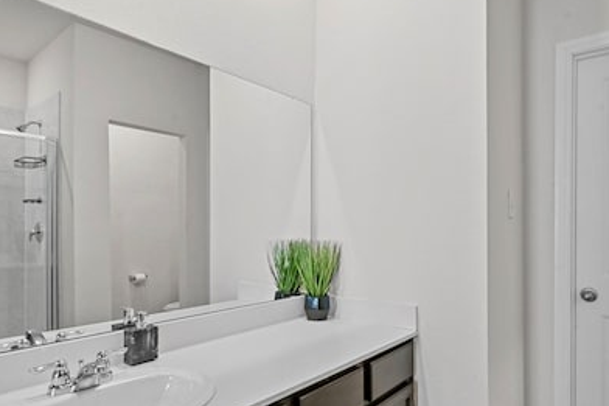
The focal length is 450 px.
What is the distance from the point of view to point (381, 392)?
1.61 m

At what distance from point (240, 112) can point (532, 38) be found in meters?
1.50

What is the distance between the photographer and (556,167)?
2.12 metres

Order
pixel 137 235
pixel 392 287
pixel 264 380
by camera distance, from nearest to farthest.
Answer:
pixel 264 380 → pixel 137 235 → pixel 392 287

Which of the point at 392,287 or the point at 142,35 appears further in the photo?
the point at 392,287

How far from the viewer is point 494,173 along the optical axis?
1.78m

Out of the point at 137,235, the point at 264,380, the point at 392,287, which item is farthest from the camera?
the point at 392,287

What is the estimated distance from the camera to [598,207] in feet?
6.72

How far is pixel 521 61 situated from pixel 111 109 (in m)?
1.89

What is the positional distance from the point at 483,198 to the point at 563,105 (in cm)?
82

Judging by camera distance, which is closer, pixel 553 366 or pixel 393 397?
pixel 393 397

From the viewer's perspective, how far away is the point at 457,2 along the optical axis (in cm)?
184

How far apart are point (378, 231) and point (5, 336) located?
1416 millimetres

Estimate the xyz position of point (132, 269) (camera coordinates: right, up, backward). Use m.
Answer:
(-0.60, -0.24, -1.57)

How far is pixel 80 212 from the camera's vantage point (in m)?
1.46

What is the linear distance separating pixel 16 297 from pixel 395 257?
54.8 inches

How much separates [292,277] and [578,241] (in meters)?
1.37

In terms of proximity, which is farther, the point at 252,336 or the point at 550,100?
the point at 550,100

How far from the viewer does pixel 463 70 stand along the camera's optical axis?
1.80 meters

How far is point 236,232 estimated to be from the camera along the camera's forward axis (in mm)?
1996

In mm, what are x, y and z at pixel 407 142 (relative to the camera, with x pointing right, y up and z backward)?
(450, 257, -1953)

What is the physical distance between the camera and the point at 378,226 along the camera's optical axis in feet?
6.62

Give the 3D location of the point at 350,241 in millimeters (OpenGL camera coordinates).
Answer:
(220, -190, -2113)
